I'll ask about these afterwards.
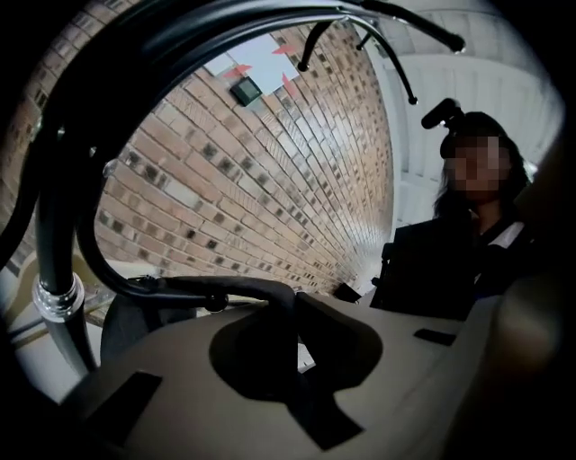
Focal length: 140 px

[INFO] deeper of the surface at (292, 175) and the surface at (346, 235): The surface at (346, 235).
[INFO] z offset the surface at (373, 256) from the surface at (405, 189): 57.0 centimetres.
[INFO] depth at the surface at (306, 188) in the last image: 66.7 centimetres.
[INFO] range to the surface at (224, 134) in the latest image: 36.9 centimetres.
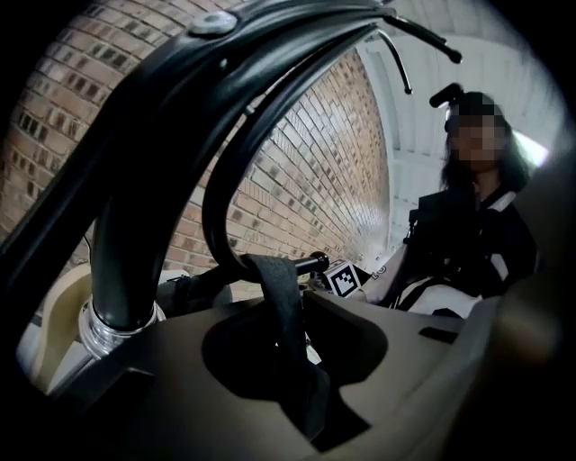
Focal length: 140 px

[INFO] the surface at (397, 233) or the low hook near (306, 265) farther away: The surface at (397, 233).
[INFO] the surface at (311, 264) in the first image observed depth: 102.8 centimetres.
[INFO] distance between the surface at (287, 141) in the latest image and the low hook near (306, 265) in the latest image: 55.7 centimetres.
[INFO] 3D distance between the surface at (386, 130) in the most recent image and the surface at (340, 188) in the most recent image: 107.2 centimetres.
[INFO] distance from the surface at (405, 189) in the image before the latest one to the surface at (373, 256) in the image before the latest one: 121.6 centimetres.
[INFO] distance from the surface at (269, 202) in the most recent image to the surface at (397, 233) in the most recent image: 326.7 centimetres.
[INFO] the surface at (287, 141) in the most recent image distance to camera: 50.3 centimetres.
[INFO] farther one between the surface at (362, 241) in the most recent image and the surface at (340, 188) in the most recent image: The surface at (362, 241) in the most recent image.
